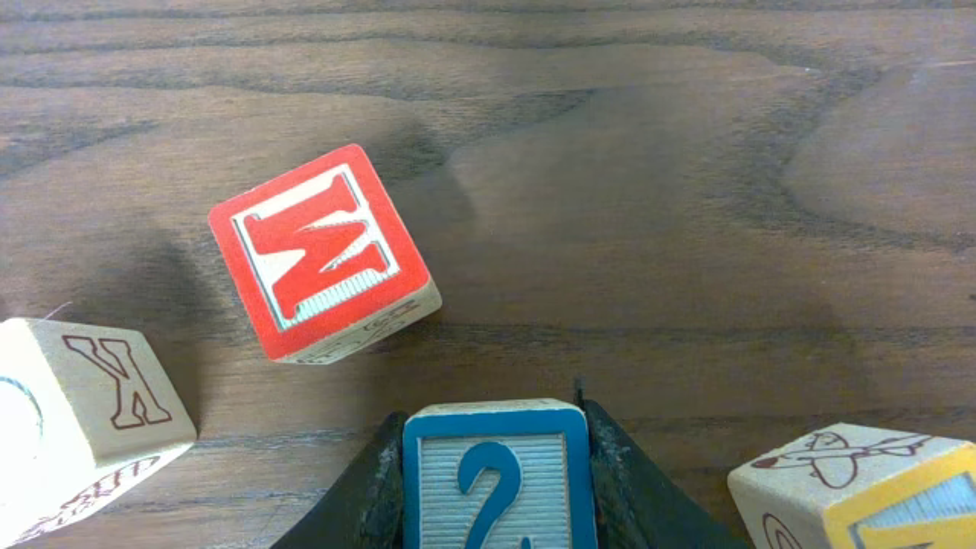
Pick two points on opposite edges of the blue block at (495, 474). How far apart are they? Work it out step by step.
Physical span ≈ 2.9 cm
Edges: (405, 476), (589, 473)
Apparent span = sqrt((589 - 405)^2 + (476 - 473)^2) = 184 px
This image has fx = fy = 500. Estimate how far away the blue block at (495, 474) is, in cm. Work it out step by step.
Distance = focal length * physical span / apparent span = 500 * 2.9 / 184 = 7.9 cm
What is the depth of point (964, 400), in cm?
11.2
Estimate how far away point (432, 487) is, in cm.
7.7
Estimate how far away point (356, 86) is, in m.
0.124
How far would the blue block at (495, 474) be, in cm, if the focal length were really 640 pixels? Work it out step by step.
Distance = focal length * physical span / apparent span = 640 * 2.9 / 184 = 10.1 cm
